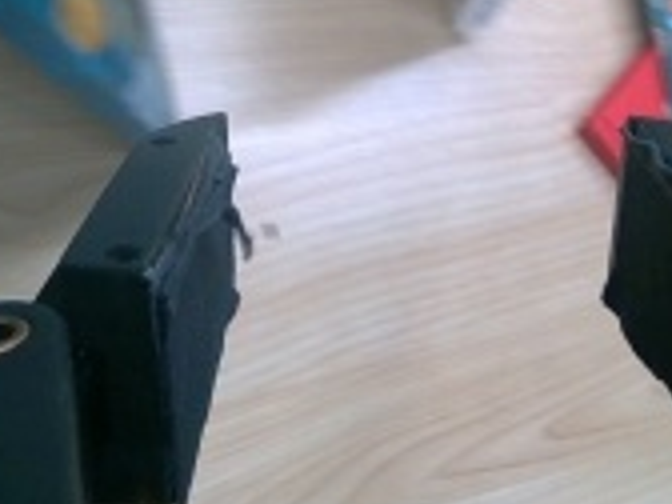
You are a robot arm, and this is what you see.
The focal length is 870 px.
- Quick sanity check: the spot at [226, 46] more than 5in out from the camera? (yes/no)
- yes
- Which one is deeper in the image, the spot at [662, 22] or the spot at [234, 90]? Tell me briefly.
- The spot at [662, 22], by depth.
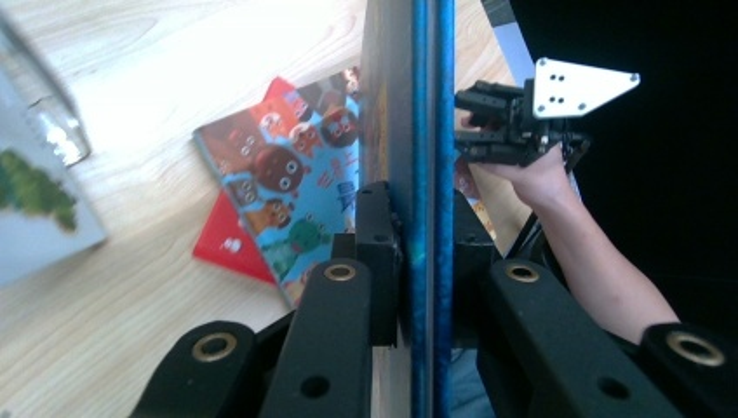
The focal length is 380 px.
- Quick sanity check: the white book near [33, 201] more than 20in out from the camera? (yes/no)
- no
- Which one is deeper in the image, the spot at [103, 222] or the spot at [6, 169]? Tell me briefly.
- The spot at [103, 222], by depth.
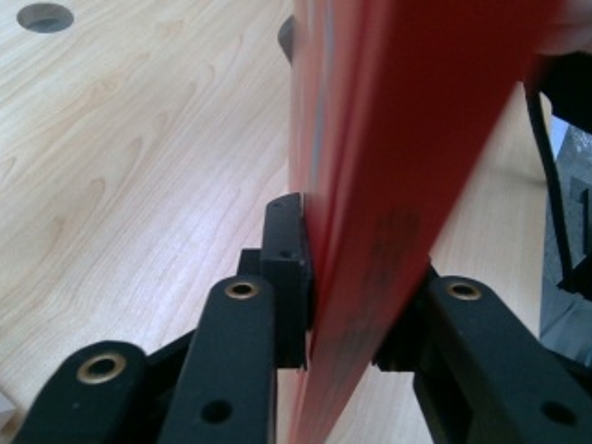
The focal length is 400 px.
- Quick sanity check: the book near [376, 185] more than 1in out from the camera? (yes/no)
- yes
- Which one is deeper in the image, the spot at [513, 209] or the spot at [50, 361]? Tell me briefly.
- The spot at [513, 209], by depth.
